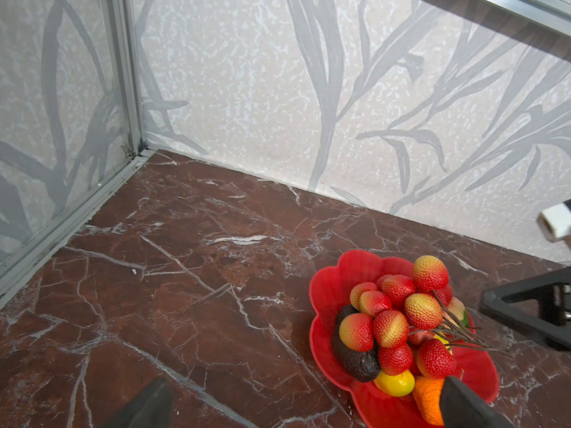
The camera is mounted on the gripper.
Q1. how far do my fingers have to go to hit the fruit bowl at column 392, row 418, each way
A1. Right: 9.8 centimeters, then down: 21.5 centimeters, then forward: 12.4 centimeters

